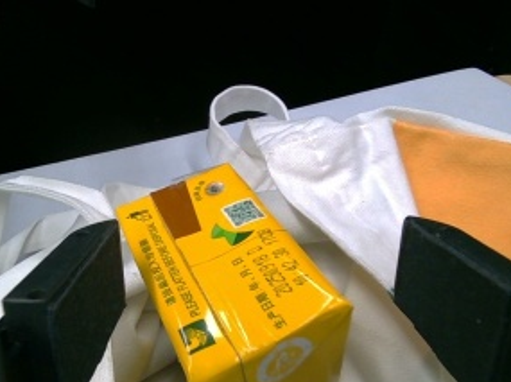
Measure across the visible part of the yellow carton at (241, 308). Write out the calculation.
Physical size ≈ 3.7 cm
Opposite edges: (172, 338), (322, 275)
Apparent size = √((322 − 172)² + (338 − 275)²) = 163 px
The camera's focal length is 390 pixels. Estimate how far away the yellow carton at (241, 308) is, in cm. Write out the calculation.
Depth = focal length × physical size / apparent size = 390 × 3.7 / 163 = 8.9 cm
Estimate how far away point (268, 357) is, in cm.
8.3
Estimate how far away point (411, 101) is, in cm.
34.7
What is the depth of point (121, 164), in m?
0.326
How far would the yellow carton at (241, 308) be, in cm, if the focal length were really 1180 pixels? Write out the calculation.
Depth = focal length × physical size / apparent size = 1180 × 3.7 / 163 = 26.8 cm
